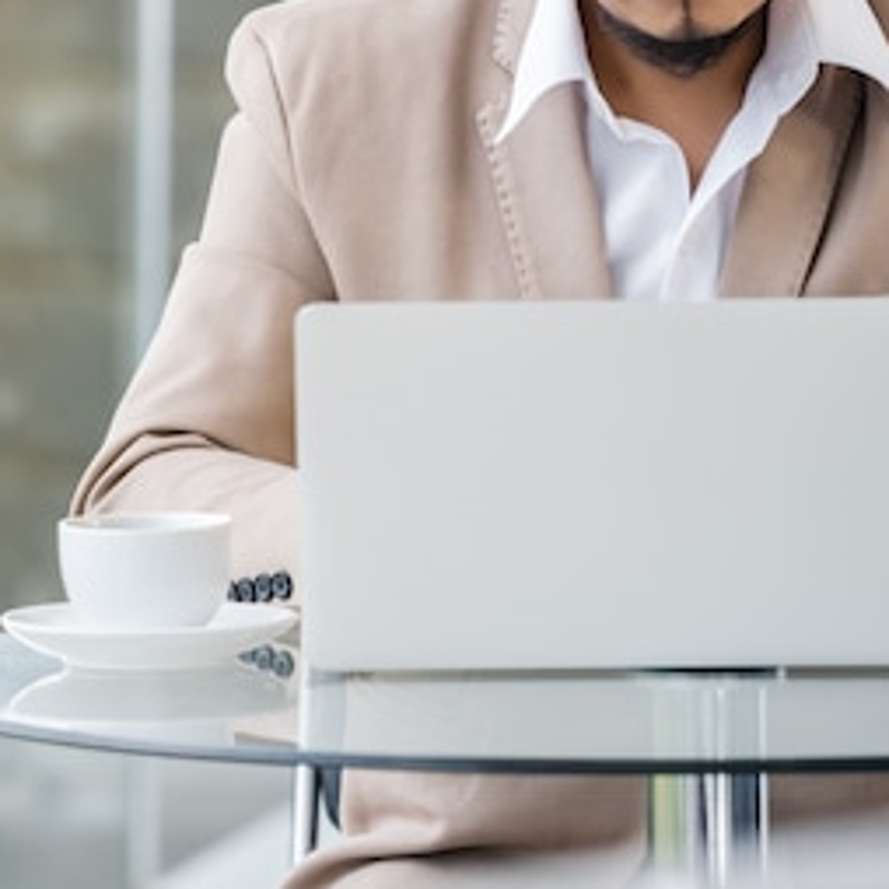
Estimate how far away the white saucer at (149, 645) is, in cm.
320.2
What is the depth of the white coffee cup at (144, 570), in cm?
322.8
